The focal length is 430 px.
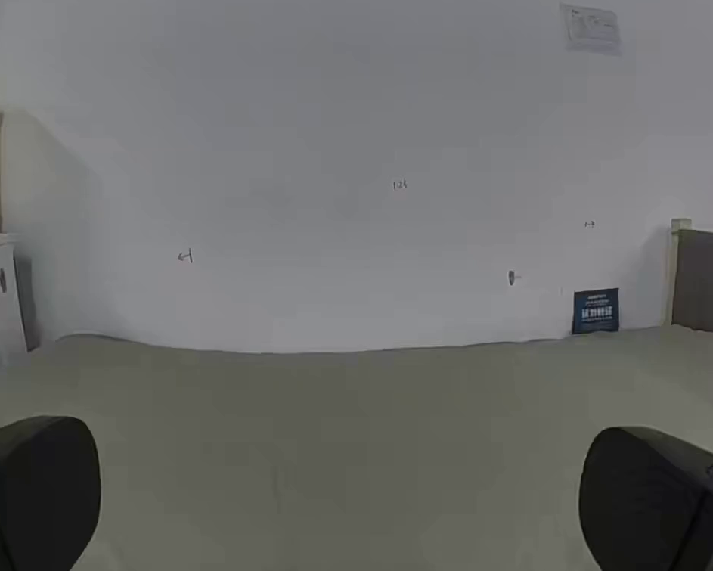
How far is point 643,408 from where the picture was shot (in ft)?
2.405

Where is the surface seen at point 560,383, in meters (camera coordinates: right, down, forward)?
(0.468, 0.237, 0.911)

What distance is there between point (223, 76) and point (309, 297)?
70.5 cm

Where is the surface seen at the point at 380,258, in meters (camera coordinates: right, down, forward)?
(0.070, -0.077, 1.227)

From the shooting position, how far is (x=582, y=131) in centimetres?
115.4

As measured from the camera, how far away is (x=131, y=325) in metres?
1.269

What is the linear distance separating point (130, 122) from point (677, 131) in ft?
5.995

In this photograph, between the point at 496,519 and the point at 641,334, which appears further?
the point at 641,334

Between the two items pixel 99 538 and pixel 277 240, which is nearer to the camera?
pixel 99 538

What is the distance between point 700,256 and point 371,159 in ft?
3.472

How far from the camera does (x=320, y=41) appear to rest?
1099 mm

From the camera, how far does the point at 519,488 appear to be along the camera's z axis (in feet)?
1.890

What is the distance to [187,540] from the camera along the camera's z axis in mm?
474

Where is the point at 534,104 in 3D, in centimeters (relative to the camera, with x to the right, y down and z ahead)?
(54.1, -52.8, 113.8)

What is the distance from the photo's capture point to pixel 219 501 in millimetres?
563

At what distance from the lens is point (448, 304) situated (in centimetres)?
125.5

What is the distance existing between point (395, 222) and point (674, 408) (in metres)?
0.858

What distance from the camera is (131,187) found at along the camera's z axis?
1.182m

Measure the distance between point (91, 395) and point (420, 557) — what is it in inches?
30.19

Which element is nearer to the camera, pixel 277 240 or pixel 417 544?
pixel 417 544

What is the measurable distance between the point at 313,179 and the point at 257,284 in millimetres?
348
